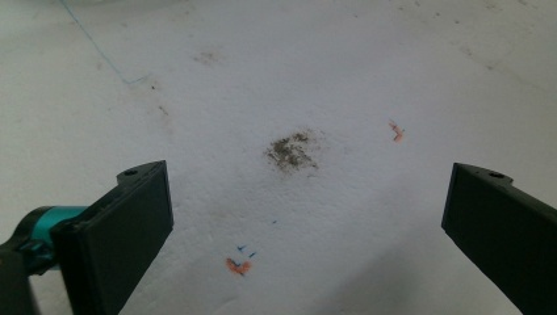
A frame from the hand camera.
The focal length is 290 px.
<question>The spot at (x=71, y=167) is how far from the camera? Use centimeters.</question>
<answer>The depth is 11.9 centimeters.</answer>
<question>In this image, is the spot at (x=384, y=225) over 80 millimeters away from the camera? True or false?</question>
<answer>true</answer>
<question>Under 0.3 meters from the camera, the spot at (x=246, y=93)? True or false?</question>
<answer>true</answer>
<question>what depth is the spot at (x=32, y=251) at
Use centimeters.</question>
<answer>Roughly 6.4 centimeters from the viewpoint.</answer>
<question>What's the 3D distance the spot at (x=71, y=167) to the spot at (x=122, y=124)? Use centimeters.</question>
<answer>Approximately 2.8 centimeters.</answer>
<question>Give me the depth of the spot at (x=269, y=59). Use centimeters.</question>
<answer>Its depth is about 16.2 centimeters.</answer>
